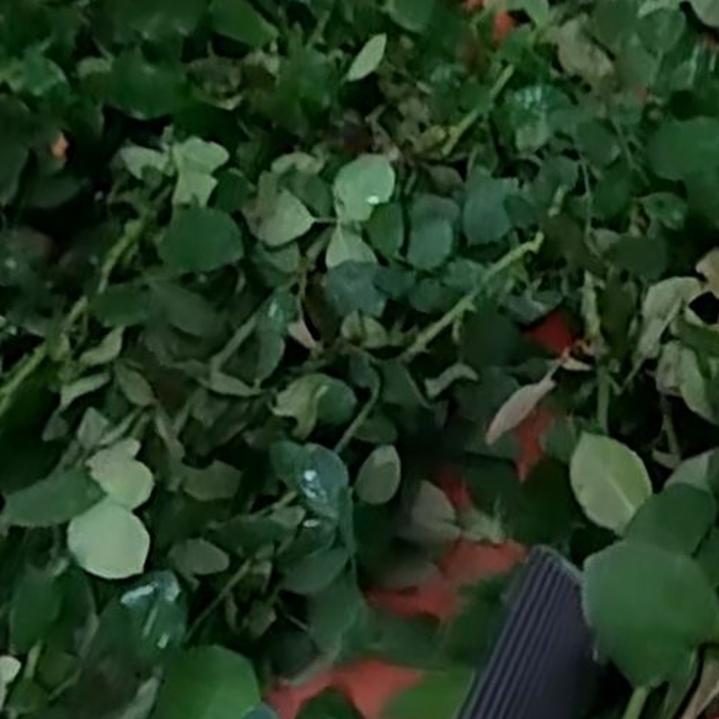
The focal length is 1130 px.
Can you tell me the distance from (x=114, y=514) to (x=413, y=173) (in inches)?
12.77

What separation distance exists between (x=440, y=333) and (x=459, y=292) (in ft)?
0.081

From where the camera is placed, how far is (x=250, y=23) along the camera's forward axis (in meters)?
0.752

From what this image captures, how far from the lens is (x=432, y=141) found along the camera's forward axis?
0.784 meters

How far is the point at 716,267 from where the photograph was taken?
57.7 centimetres

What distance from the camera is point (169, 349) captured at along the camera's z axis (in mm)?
627

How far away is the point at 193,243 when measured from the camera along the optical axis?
0.664 metres

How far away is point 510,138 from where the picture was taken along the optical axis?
798 mm

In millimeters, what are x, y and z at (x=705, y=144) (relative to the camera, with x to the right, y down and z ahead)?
(191, -119, 614)

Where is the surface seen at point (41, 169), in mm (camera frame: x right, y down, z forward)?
(-187, -112, 722)

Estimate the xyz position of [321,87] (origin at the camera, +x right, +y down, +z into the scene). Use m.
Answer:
(-0.020, -0.162, 0.706)

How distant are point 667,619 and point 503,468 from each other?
33.4 cm

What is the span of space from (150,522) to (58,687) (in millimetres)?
89

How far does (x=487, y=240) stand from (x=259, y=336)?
0.150 meters

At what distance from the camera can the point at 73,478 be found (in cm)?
54.4

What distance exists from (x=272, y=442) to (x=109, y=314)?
12.1 centimetres

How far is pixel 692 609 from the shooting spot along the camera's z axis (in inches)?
11.88

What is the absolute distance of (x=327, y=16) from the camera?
32.23 inches
